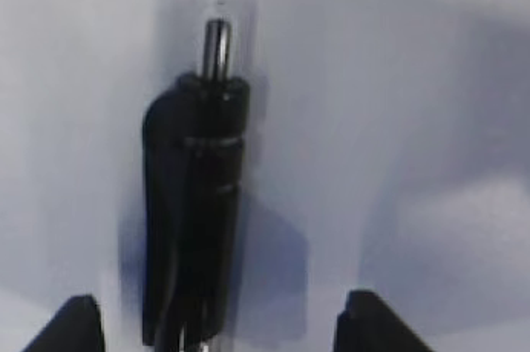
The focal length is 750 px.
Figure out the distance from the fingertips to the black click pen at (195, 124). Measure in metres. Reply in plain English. Looks like 0.032 metres.
